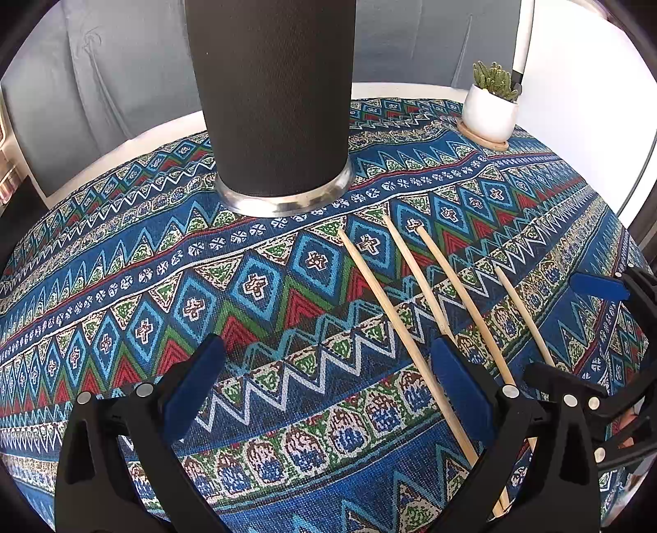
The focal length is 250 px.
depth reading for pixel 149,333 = 11.5 centimeters
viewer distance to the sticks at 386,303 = 12.8 centimeters
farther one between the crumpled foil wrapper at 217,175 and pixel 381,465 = No crumpled foil wrapper in this image
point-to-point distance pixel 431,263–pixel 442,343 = 5.9 centimeters
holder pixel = 272,94
